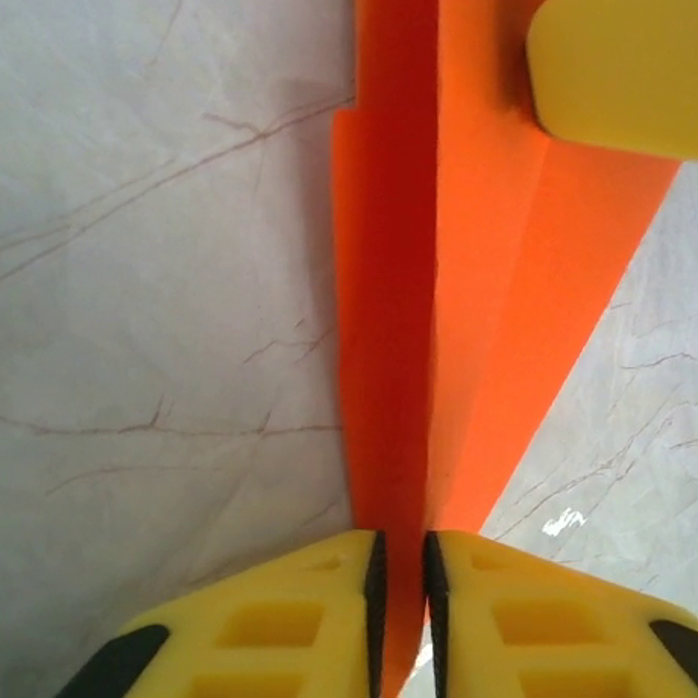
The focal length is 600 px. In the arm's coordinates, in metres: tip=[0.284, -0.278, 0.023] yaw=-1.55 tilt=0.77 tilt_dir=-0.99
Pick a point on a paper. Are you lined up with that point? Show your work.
Paper: at (486, 273)
Spot straight below the gripper: (396, 556)
Error right in the picture ≈ 0.017 m
Error up in the picture ≈ 0.045 m
Picture right, in the arm's axes = (cos(yaw), sin(yaw)) = (cos(-1.55), sin(-1.55)) = (0.021, -1.000)
Picture up, in the arm's axes = (-sin(yaw), cos(yaw)) = (1.000, 0.021)
Move = error right × picture right + error up × picture up = 0.017 × (0.021, -1.000) + 0.045 × (1.000, 0.021) = (0.045, -0.016) m
Goal = tip + move = (0.284, -0.278) + (0.045, -0.016) = (0.329, -0.294) m
Distance to move = √(0.045² + (-0.016)²) = 0.048 m
Lined up (within 0.02 m)? 0.048 ≥ 0.02, so no
